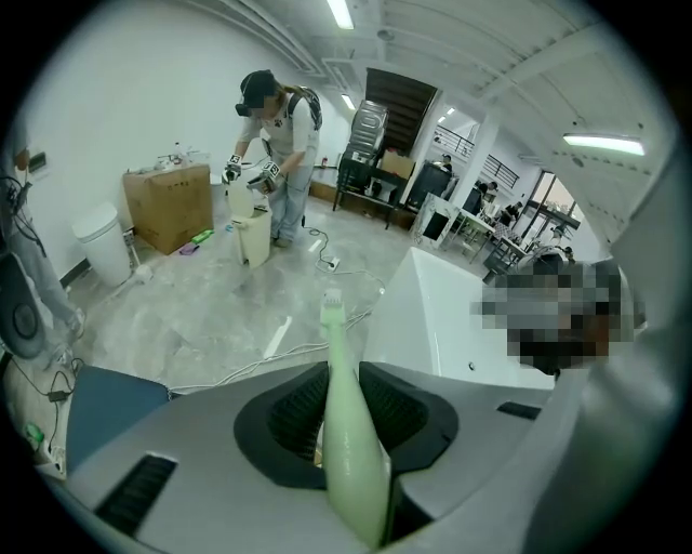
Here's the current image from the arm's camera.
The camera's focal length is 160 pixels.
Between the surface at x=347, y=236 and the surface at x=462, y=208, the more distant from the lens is the surface at x=462, y=208.
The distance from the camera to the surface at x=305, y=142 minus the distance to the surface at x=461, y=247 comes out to -210cm.
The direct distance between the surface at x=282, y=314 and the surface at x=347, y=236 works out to 131cm.
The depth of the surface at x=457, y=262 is 245cm.
